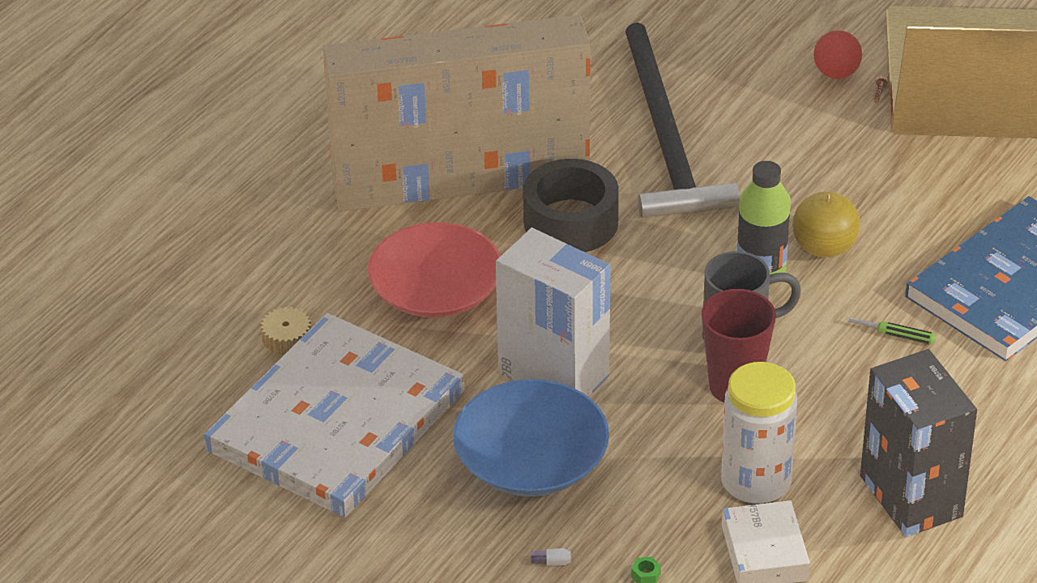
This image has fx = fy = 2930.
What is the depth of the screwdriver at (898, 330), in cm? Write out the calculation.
Actual size ≈ 9.4 cm
Opposite edges: (849, 319), (935, 339)
Apparent size = √((935 − 849)² + (339 − 319)²) = 88 px
Depth = focal length × actual size / apparent size = 2930 × 9.4 / 88 = 313.0 cm
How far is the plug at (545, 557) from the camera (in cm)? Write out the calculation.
Actual size ≈ 3.9 cm
Opposite edges: (531, 557), (570, 557)
Apparent size = 570 − 531 = 39 px
Depth = focal length × actual size / apparent size = 2930 × 3.9 / 39 = 293.0 cm
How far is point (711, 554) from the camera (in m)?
2.892
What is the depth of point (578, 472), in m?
2.958
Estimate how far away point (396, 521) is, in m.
2.931
